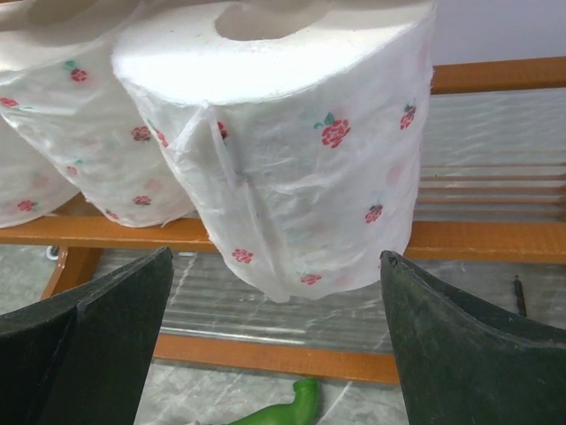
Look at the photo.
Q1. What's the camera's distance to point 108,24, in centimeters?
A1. Depth: 15.1 cm.

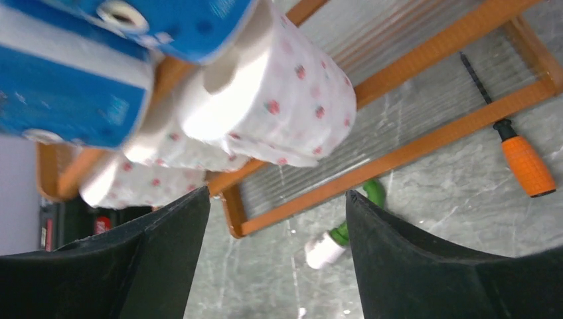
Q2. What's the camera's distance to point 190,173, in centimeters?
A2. Depth: 36.9 cm.

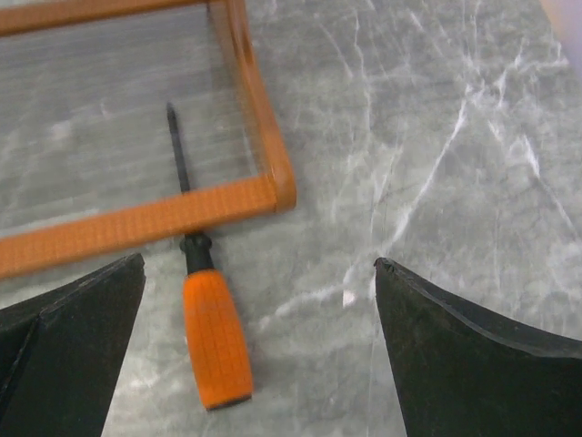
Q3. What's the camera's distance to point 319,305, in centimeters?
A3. Depth: 21.7 cm.

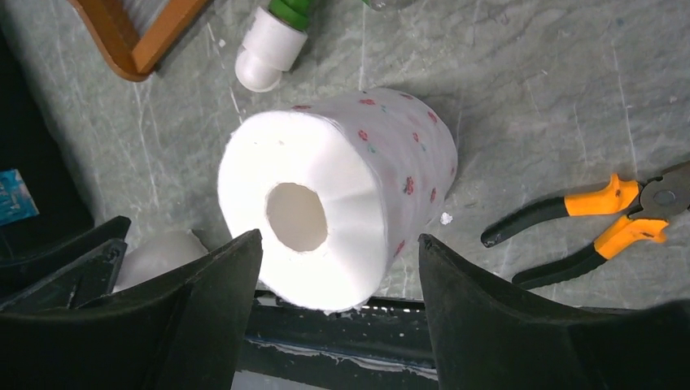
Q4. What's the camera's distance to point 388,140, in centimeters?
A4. Depth: 17.2 cm.

